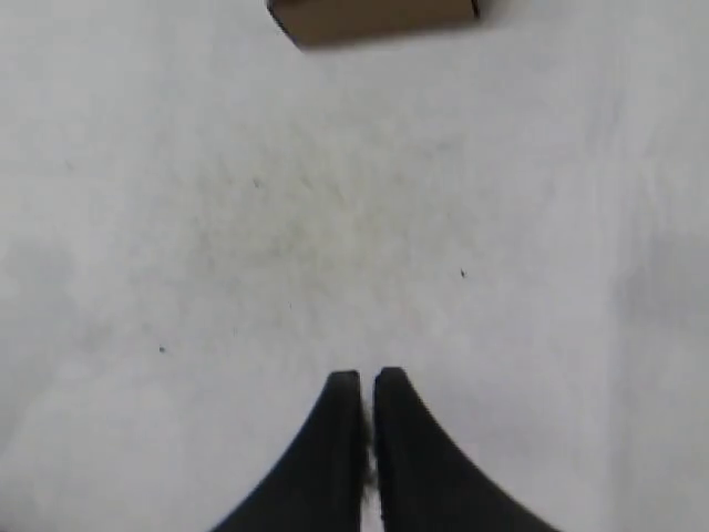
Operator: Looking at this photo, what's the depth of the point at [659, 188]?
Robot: I'd estimate 31.5 centimetres.
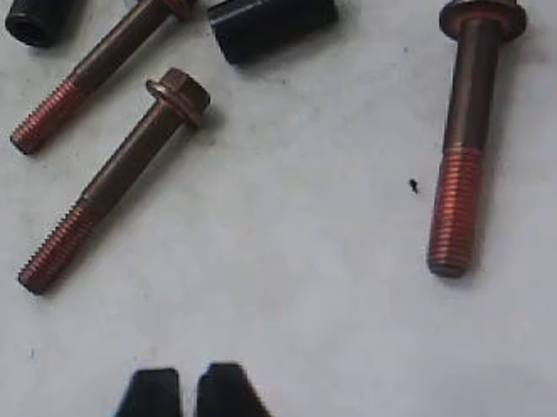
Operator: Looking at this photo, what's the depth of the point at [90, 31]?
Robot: I'd estimate 25.2 centimetres.
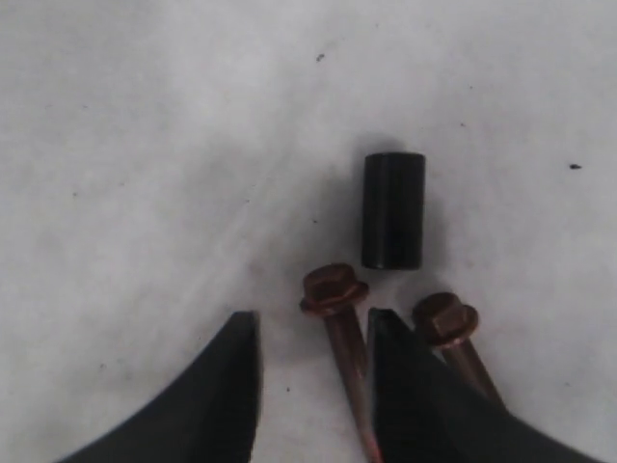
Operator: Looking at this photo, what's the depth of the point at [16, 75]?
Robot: I'd estimate 13.5 centimetres.
